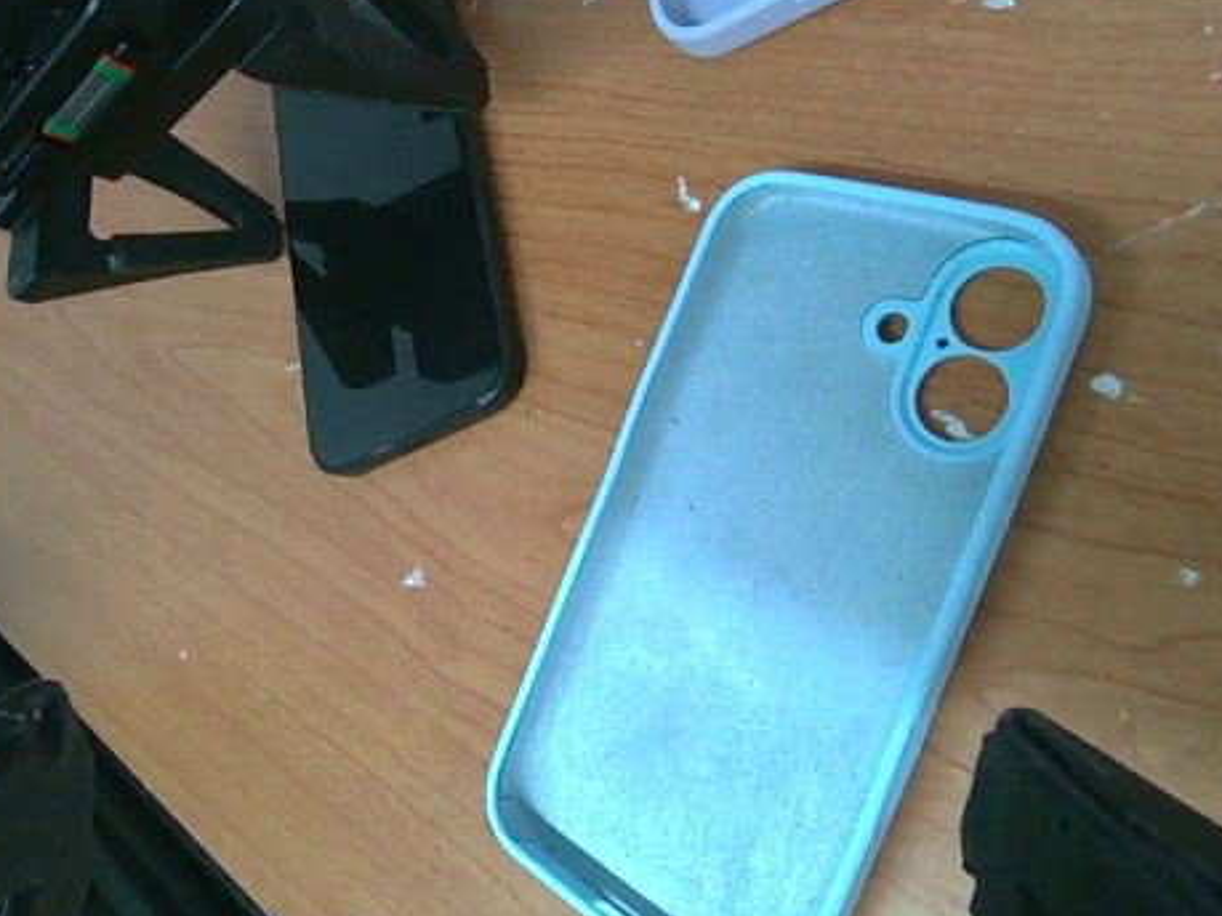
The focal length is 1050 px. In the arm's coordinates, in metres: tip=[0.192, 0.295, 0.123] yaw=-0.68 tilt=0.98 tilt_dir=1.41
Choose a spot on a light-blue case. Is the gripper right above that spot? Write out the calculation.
Light-blue case: at (789, 547)
Going straight down, the gripper lands at: (904, 732)
Error right in the picture ≈ -0.021 m
Error up in the picture ≈ 0.033 m
Picture right, in the arm's axes = (cos(yaw), sin(yaw)) = (cos(-0.68), sin(-0.68)) = (0.778, -0.629)
Picture up, in the arm's axes = (-sin(yaw), cos(yaw)) = (0.629, 0.778)
Move = error right · picture right + error up · picture up = -0.021 · (0.778, -0.629) + 0.033 · (0.629, 0.778) = (0.004, 0.039) m
Target = tip + move = (0.192, 0.295) + (0.004, 0.039) = (0.196, 0.334) m
Length of the move = √(0.004² + 0.039²) = 0.039 m
Lined up (within 0.02 m)? 0.039 ≥ 0.02, so no
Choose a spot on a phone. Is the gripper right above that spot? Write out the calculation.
Phone: at (403, 294)
Going straight down, the gripper lands at: (904, 732)
Error right in the picture ≈ -0.119 m
Error up in the picture ≈ 0.111 m
Picture right, in the arm's axes = (cos(yaw), sin(yaw)) = (cos(-0.68), sin(-0.68)) = (0.778, -0.629)
Picture up, in the arm's axes = (-sin(yaw), cos(yaw)) = (0.629, 0.778)
Move = error right · picture right + error up · picture up = -0.119 · (0.778, -0.629) + 0.111 · (0.629, 0.778) = (-0.023, 0.161) m
Target = tip + move = (0.192, 0.295) + (-0.023, 0.161) = (0.169, 0.456) m
Length of the move = √((-0.023)² + 0.161²) = 0.163 m
Lined up (within 0.02 m)? 0.163 ≥ 0.02, so no
